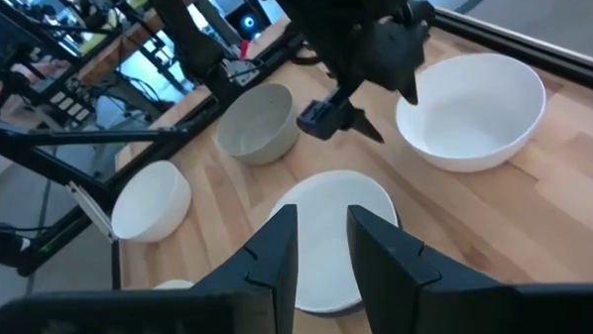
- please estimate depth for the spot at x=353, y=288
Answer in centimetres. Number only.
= 30.1
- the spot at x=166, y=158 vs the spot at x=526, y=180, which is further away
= spot at x=166, y=158
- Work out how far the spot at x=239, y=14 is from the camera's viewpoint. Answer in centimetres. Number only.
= 199.3
